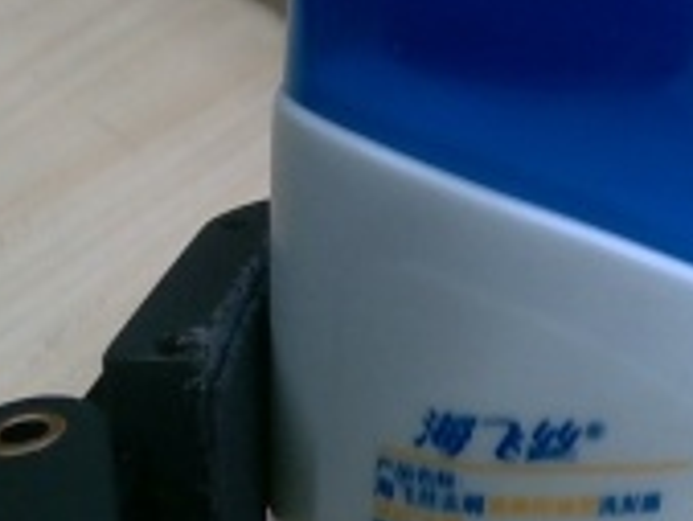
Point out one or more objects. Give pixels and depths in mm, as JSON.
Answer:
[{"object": "blue cap", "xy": [617, 96], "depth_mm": 63}]

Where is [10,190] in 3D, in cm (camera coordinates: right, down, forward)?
(-8.5, -1.8, 24.2)

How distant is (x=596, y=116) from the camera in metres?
0.063

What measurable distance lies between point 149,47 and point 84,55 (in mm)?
18

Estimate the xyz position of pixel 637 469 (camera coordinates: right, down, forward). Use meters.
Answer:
(0.022, 0.016, 0.066)

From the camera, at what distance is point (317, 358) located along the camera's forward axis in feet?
0.240

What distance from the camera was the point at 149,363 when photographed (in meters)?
0.070

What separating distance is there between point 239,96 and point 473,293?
0.208 metres

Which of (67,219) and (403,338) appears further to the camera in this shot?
(67,219)

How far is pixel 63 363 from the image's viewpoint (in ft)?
0.702

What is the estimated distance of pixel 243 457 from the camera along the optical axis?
0.078 meters

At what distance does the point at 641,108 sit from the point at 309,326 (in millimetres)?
31

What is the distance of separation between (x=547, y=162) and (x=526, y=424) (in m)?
0.019

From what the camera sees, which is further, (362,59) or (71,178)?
(71,178)

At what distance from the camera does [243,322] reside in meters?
0.077

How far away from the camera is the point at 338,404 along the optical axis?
0.073m

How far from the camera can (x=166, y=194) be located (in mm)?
242
